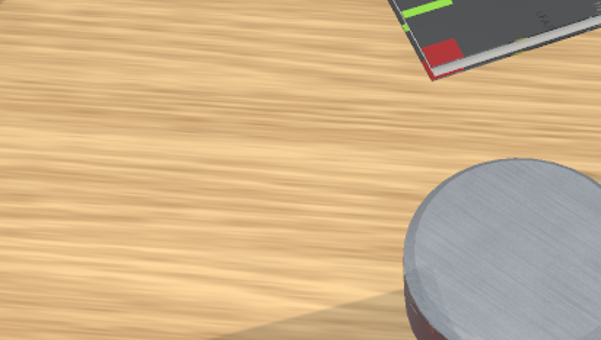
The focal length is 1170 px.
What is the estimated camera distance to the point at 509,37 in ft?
1.626

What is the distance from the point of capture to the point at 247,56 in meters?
0.515

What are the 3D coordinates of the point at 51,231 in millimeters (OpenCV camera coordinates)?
(-97, 24, 470)

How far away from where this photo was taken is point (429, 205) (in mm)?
418

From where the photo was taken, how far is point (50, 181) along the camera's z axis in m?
0.485

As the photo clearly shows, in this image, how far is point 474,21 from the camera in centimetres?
50.3

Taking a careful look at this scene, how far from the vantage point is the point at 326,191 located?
46.9 centimetres

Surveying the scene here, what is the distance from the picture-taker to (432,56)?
0.493 meters

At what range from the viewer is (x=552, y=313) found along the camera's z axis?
0.388 m

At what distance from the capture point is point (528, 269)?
0.399 m

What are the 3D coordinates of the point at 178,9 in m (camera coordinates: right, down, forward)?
(-0.055, -0.073, 0.536)
